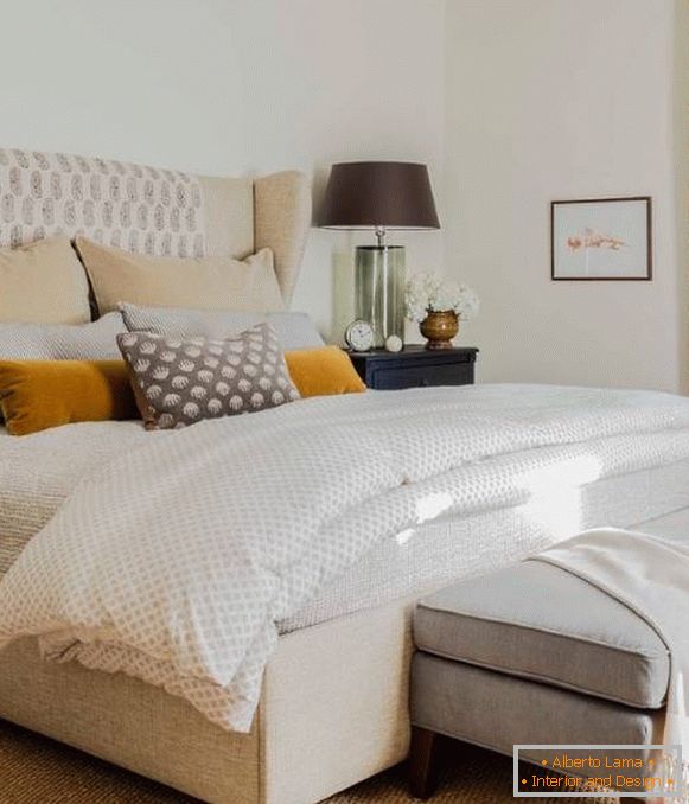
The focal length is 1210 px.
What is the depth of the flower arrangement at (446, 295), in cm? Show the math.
Edge pixels: (405, 300), (478, 301)
Actual size ≈ 30.6 cm
Apparent size = √((478 − 405)² + (301 − 300)²) = 73 px
Distance from the camera = focal length × actual size ÷ apparent size = 1210 × 30.6 ÷ 73 = 507.2 cm
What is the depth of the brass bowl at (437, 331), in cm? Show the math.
Edge pixels: (419, 328), (459, 328)
Actual size ≈ 17.1 cm
Apparent size = 459 − 419 = 40 px
Distance from the camera = focal length × actual size ÷ apparent size = 1210 × 17.1 ÷ 40 = 517.3 cm
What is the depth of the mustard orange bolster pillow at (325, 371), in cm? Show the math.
Edge pixels: (290, 377), (355, 368)
Actual size ≈ 20.1 cm
Apparent size = √((355 − 290)² + (377 − 368)²) = 66 px
Distance from the camera = focal length × actual size ÷ apparent size = 1210 × 20.1 ÷ 66 = 368.5 cm
